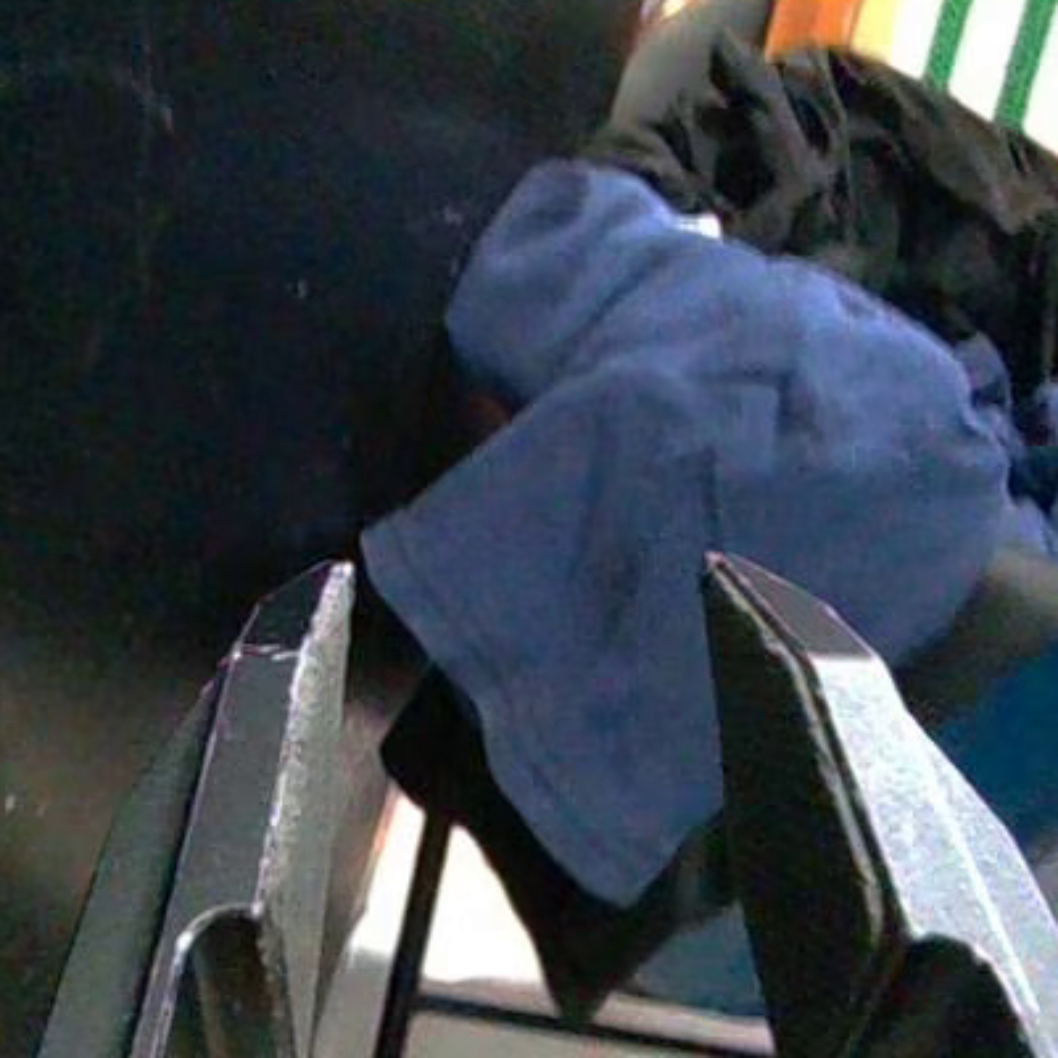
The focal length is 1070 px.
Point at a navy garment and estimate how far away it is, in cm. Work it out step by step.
Position in the image: (716, 394)
Endpoints: (436, 663), (861, 292)
Apparent span = sqrt((861 - 436)**2 + (663 - 292)**2) = 564 px
Real span ~ 16.1 cm
Depth = focal length * real span / apparent span = 1070 * 16.1 / 564 = 30.5 cm
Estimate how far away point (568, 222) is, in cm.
33.5
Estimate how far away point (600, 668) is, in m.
0.284
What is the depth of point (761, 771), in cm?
8.9
